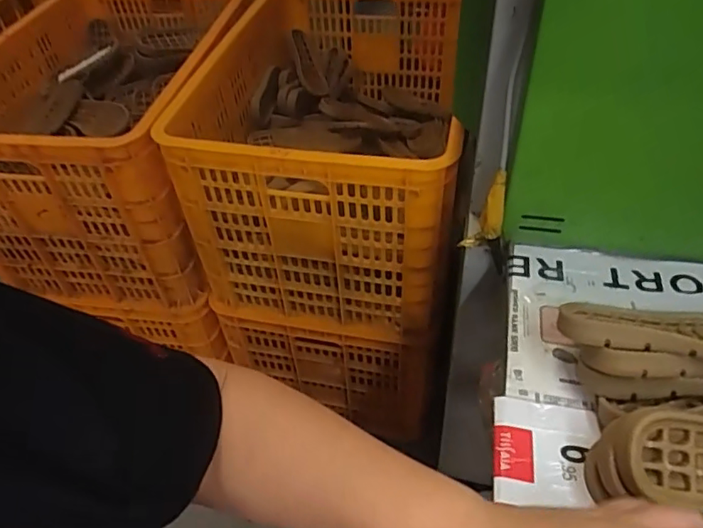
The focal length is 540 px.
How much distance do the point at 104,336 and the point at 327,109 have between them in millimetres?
964

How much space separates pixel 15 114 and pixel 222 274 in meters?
0.594

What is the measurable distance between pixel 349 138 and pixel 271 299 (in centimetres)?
36.9

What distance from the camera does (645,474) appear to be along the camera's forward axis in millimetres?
340

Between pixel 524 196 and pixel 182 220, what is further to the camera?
pixel 182 220

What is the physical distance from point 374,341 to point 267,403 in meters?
0.609

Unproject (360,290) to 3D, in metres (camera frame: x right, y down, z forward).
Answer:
(0.013, 0.042, 0.883)

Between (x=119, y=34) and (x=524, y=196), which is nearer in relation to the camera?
(x=524, y=196)

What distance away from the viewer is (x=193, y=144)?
71.8 cm

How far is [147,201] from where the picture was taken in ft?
2.714

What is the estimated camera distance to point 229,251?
0.886 metres

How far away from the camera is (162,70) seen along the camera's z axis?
42.77 inches

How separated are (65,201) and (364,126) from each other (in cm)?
56.3

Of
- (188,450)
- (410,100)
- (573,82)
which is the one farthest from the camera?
(410,100)

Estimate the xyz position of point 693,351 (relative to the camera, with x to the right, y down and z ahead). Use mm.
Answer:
(232, 58, 381)

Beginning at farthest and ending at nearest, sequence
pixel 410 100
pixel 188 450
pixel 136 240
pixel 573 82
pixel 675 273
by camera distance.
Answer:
1. pixel 410 100
2. pixel 136 240
3. pixel 675 273
4. pixel 573 82
5. pixel 188 450

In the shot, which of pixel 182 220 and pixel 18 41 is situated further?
pixel 18 41

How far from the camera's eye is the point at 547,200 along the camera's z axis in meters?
0.514

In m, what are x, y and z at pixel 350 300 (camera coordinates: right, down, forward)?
(-0.002, 0.060, 0.909)

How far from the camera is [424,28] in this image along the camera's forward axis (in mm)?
1125

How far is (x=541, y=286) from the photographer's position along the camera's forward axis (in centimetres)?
51.1

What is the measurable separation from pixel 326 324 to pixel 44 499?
0.784 m

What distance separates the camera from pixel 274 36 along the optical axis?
1.076 m
